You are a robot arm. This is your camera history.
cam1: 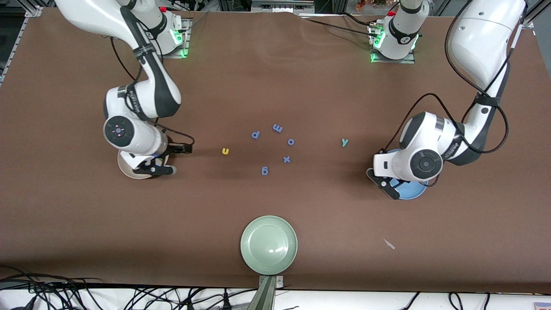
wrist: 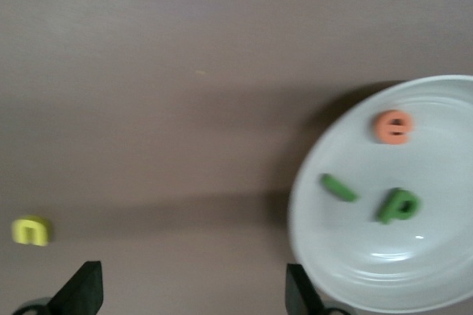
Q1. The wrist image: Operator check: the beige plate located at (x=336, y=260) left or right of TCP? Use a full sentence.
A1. The beige plate located at (x=336, y=260) lies to the gripper's right.

